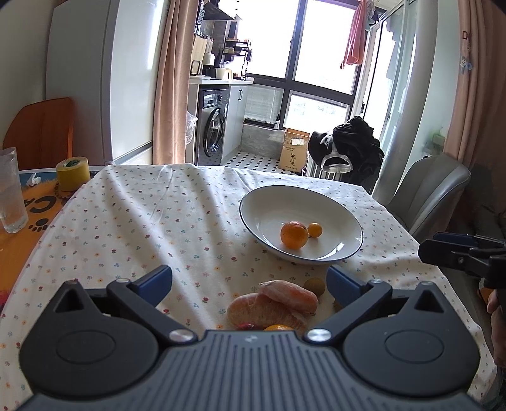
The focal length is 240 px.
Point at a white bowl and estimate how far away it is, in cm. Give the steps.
Position in the image: (268, 207)
Edges: (239, 205), (360, 245)
Size in pixels = √((360 - 239)² + (245 - 205)²) = 127 px
Real size ≈ 19.8 cm
Depth = focal length × real size / size in pixels = 240 × 19.8 / 127 = 37.4 cm
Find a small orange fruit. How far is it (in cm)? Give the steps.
Position in the image: (294, 233)
Edges: (280, 235), (308, 235)
Size in pixels = 308 - 280 = 28 px
Real size ≈ 4.2 cm
Depth = focal length × real size / size in pixels = 240 × 4.2 / 28 = 36.0 cm
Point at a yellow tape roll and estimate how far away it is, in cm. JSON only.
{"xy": [72, 171], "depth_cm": 37.7}
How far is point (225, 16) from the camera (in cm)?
165.1
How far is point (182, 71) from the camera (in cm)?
107.6
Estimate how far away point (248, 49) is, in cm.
229.7
